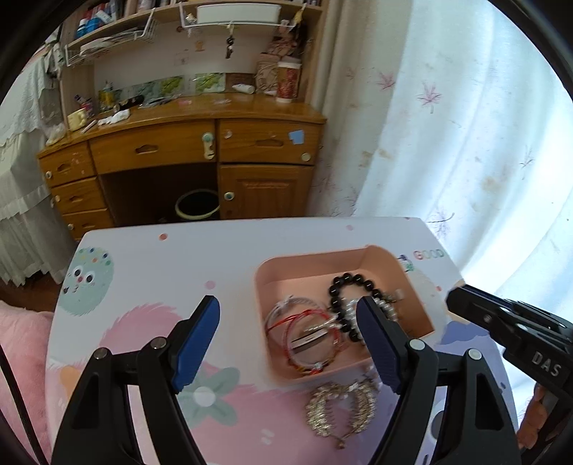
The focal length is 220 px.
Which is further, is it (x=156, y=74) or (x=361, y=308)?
(x=156, y=74)

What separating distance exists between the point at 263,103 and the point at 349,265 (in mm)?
715

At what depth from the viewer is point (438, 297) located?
274 mm

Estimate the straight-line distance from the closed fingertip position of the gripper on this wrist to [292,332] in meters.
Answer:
0.083

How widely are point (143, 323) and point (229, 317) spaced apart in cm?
10.3

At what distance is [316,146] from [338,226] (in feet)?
1.490

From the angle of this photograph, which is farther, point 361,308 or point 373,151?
point 373,151

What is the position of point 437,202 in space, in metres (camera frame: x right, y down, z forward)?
(0.310, -0.081, 0.367)

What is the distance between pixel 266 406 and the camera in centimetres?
16.4

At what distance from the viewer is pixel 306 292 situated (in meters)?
0.258

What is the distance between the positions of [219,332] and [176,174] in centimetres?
108.0

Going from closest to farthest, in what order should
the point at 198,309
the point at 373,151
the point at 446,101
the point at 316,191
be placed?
the point at 198,309 < the point at 446,101 < the point at 373,151 < the point at 316,191

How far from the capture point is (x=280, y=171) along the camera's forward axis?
2.443 feet

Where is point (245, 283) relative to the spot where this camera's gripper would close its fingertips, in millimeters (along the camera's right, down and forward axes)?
(-48, 14, 128)

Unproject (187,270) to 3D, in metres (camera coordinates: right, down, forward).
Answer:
(-0.123, 0.036, 0.258)

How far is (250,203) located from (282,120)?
337 millimetres

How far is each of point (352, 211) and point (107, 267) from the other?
1.788ft

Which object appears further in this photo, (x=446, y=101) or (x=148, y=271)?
(x=446, y=101)

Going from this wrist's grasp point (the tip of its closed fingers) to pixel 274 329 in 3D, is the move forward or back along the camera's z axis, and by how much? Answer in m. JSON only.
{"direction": "forward", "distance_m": 0.078}

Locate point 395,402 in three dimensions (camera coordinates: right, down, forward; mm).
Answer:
(119, 173, 169)

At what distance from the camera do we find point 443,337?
226 mm

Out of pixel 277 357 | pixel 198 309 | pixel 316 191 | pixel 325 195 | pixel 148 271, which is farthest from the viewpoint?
pixel 316 191

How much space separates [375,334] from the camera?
88mm

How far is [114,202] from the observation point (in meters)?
0.716

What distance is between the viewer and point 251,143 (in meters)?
0.649

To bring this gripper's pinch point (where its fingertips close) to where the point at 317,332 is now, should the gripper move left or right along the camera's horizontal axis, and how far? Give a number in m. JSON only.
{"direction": "right", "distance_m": 0.031}

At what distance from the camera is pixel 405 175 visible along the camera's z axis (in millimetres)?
407
